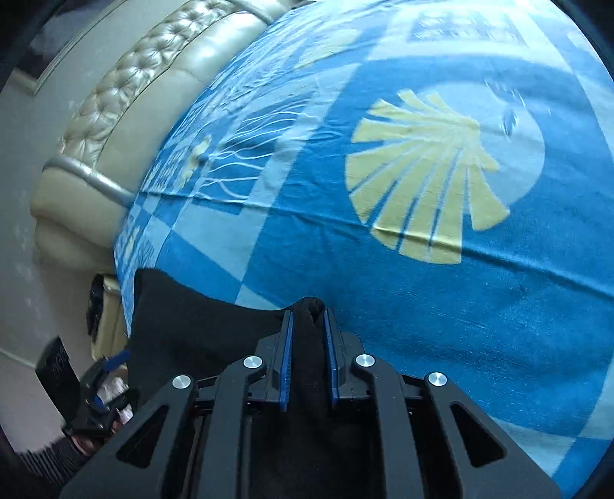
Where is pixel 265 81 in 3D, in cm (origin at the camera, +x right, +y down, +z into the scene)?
(-8.4, -32.1, 33.5)

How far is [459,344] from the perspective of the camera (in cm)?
7.5

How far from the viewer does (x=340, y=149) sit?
0.487 feet

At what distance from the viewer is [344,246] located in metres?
0.123

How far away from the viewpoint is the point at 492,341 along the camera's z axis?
67 mm

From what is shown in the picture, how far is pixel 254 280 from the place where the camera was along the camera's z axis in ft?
0.509

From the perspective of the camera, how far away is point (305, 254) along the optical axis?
136 mm

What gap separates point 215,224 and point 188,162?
292 millimetres

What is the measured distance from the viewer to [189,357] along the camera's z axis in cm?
14.8

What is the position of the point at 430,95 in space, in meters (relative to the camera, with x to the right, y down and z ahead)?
(0.084, -0.114, 0.120)

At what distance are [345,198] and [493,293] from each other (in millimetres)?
94

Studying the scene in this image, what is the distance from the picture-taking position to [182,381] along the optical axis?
61 mm

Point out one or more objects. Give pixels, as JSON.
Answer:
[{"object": "cream tufted headboard", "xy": [127, 114]}]

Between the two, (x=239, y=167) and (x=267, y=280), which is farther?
(x=239, y=167)

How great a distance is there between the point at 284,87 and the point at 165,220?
0.958ft

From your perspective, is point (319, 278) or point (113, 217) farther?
point (113, 217)

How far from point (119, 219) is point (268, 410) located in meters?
1.041

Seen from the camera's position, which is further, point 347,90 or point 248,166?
point 248,166
